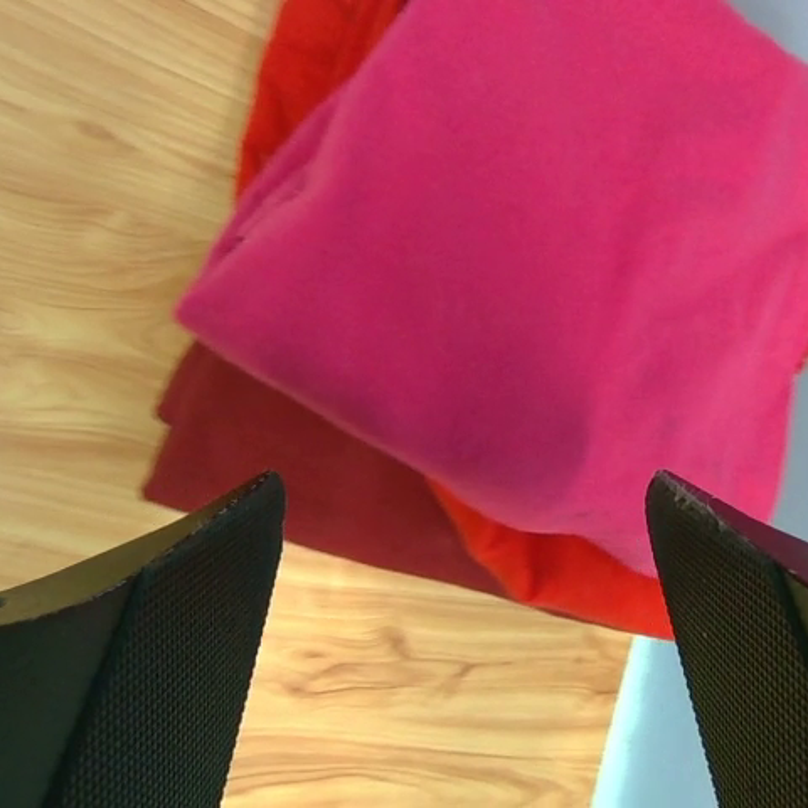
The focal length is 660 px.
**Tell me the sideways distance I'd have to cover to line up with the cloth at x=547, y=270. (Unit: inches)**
0.9 inches to the right to line up with the cloth at x=547, y=270.

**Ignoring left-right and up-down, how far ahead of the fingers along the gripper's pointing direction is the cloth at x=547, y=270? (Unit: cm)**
The cloth at x=547, y=270: 6.3 centimeters.

